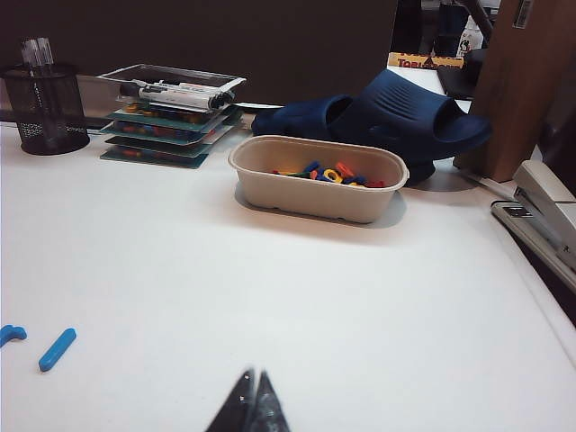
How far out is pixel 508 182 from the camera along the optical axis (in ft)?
1.764

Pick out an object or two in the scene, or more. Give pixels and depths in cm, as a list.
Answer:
- light-blue bar (57, 349): 26.4 cm
- stapler (540, 211): 40.2 cm

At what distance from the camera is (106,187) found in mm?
464

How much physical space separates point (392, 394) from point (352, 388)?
0.083ft

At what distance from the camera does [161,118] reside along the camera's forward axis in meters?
0.543

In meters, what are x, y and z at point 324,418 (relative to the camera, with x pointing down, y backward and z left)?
(0.119, -0.240, -0.018)

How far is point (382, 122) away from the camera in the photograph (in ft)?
1.579

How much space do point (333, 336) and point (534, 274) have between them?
20.6 cm

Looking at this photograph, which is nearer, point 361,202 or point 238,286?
point 238,286

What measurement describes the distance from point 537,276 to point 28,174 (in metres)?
0.551

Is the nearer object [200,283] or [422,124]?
[200,283]

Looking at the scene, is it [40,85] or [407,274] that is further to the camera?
[40,85]

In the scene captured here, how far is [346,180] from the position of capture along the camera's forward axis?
46.6 cm

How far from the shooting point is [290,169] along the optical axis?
50.5cm

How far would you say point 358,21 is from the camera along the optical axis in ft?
2.061

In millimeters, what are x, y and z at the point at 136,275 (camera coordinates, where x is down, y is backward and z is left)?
(50, -338, 129)

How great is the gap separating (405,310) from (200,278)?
167 millimetres

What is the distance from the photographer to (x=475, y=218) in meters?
0.454
